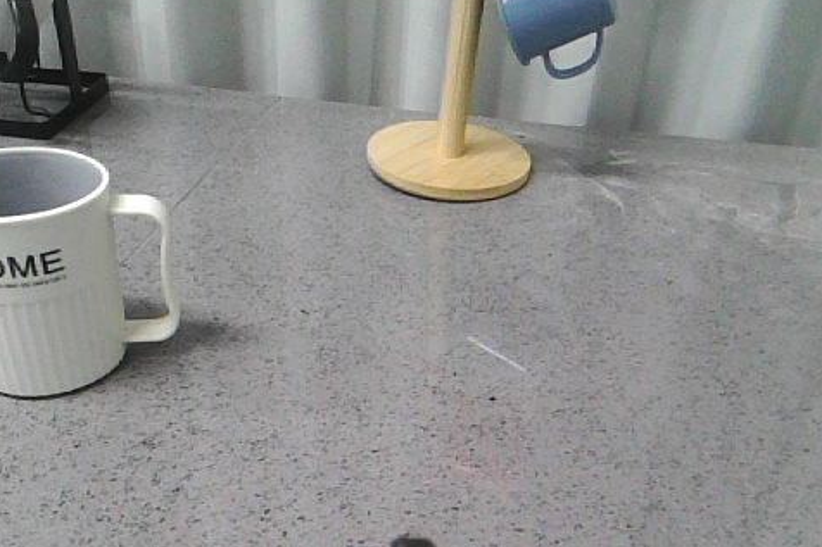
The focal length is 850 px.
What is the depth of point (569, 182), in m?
0.654
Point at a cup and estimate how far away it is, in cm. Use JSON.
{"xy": [4, 244], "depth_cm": 36.1}
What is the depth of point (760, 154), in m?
0.717
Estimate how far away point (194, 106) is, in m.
0.754
